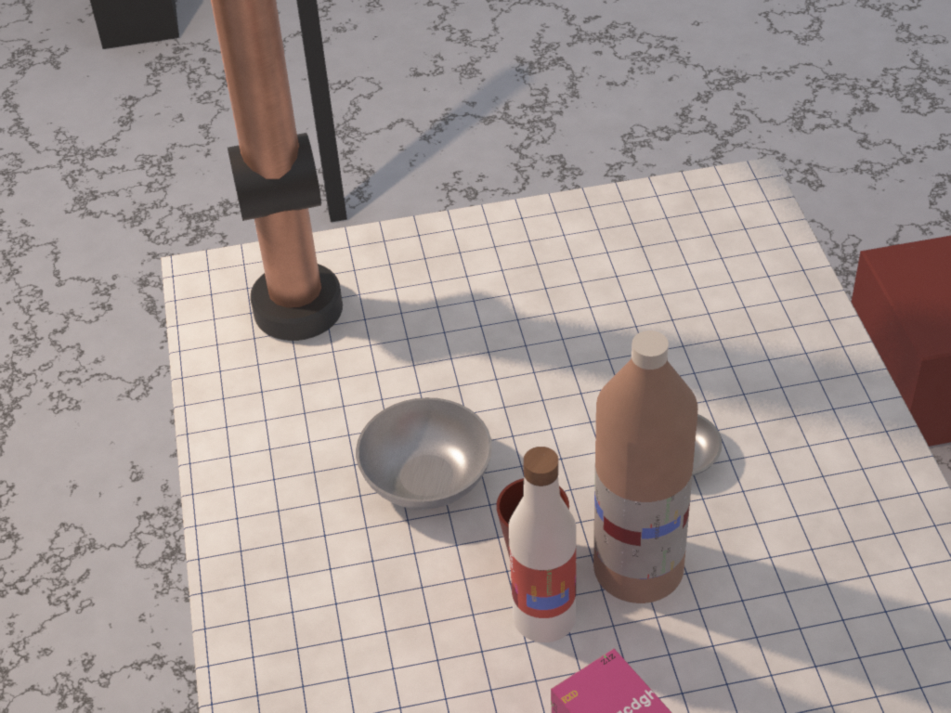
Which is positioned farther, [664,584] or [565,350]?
[565,350]

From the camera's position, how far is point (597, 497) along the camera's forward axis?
1405 millimetres

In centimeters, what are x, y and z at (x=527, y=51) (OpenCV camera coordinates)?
(12.3, -71.7, 361.9)

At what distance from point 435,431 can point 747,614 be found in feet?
1.234

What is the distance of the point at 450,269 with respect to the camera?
1.809 m

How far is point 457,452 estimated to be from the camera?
1.603 meters

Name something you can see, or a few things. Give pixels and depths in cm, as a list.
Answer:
- bowl (423, 452): 161.0 cm

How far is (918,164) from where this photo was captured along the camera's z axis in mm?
3270

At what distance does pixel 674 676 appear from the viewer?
1415 millimetres

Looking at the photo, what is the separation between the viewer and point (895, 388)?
1.648 metres

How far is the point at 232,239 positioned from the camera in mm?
3203

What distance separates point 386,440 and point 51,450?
4.593 feet

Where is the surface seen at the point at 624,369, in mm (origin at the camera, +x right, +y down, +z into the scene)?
(126, 11, 1306)

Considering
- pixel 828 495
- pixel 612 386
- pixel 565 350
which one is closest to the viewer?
pixel 612 386

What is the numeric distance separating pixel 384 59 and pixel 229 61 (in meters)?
2.180

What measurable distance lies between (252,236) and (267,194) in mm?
1635

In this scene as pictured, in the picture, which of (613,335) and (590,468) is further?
(613,335)

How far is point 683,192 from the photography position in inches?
74.24
